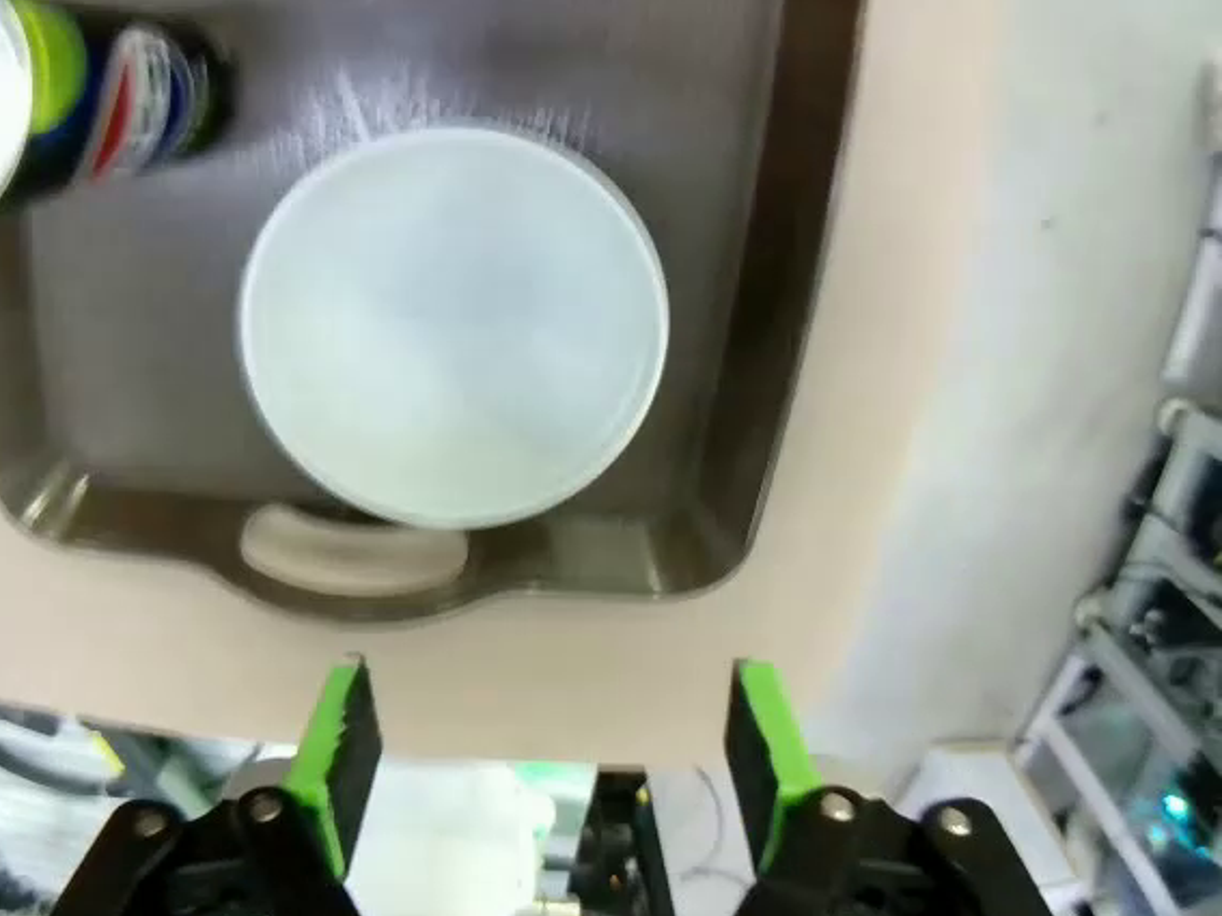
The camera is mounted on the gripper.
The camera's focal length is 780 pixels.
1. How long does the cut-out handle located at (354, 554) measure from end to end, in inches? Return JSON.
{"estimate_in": 3.3}
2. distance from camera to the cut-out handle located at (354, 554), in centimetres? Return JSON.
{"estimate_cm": 28.9}
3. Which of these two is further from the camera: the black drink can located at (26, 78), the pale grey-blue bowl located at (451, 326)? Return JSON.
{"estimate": "pale grey-blue bowl"}
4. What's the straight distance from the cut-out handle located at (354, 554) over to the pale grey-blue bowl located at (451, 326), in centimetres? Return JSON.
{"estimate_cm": 9.7}
